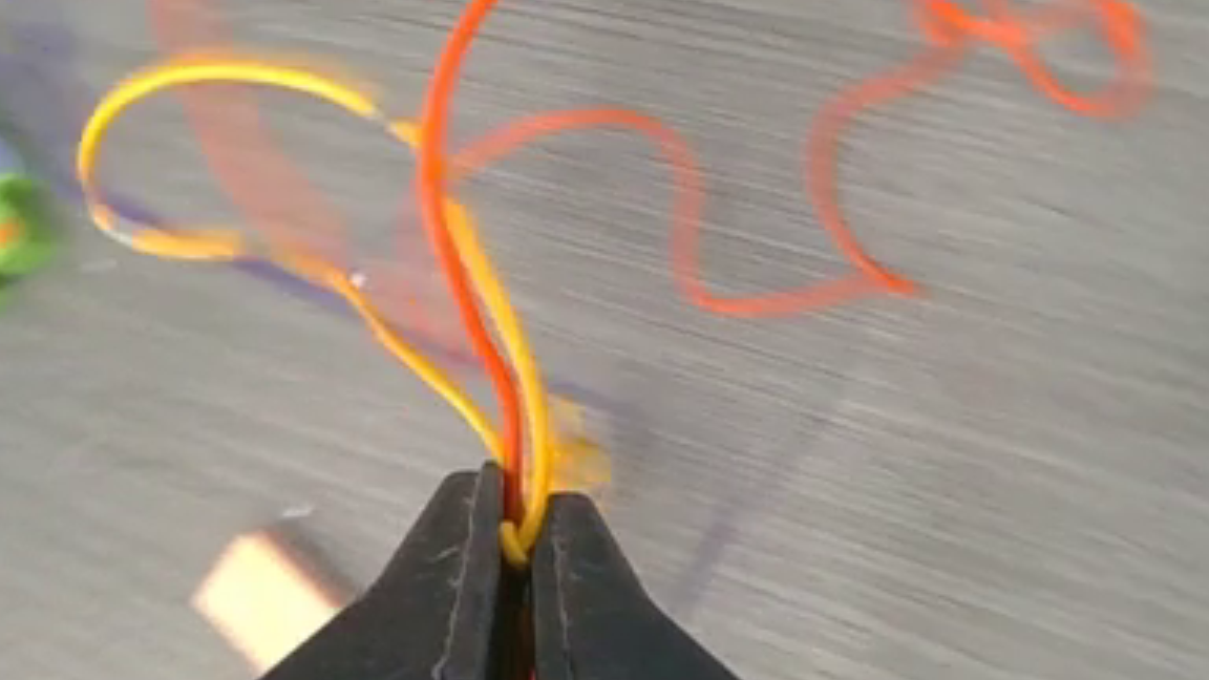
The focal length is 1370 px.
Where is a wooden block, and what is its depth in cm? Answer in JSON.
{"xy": [272, 593], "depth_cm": 35.1}
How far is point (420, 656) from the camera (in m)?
0.09
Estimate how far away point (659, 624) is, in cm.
10.2
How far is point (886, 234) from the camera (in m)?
0.31
